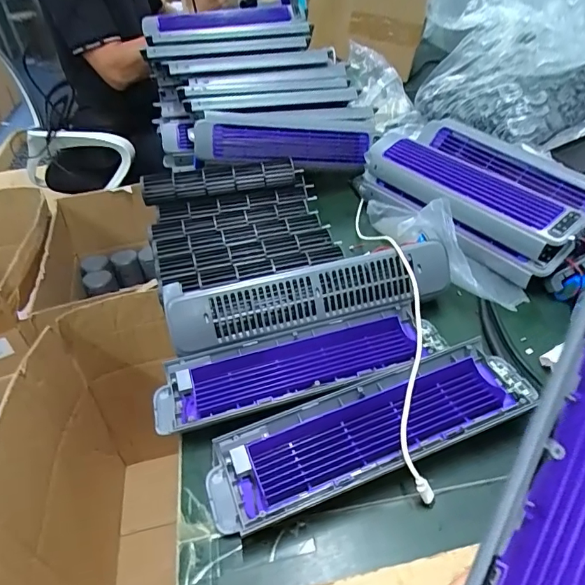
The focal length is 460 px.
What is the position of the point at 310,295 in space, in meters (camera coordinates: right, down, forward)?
(0.019, 0.003, 0.472)

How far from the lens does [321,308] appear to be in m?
0.48

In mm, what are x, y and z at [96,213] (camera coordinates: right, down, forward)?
(-487, -197, 1136)

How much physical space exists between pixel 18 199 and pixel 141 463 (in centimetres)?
73.7

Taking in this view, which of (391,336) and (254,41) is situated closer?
(391,336)

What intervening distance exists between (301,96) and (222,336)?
427 mm

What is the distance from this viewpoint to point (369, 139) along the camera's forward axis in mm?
705

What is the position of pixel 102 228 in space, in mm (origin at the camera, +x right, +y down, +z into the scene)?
(-483, -163, 1165)

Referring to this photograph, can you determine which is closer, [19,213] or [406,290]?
[406,290]

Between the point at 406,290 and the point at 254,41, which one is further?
the point at 254,41

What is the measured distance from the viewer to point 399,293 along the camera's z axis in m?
0.49

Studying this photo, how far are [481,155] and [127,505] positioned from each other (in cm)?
98.7

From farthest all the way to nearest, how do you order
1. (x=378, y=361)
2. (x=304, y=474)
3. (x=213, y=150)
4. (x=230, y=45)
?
(x=230, y=45) > (x=213, y=150) > (x=378, y=361) > (x=304, y=474)

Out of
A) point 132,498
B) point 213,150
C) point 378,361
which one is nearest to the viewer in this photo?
point 378,361

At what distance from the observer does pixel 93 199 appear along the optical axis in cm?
110.3

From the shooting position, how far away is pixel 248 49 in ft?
2.25

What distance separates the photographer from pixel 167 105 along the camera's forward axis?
766 millimetres

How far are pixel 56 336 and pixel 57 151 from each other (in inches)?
21.80

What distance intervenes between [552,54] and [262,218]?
1.656 ft

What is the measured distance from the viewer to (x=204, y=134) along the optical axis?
0.63 meters

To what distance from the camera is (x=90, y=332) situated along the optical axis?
86.0 centimetres

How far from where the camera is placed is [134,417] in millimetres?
1035

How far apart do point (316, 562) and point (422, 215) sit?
38.1 cm
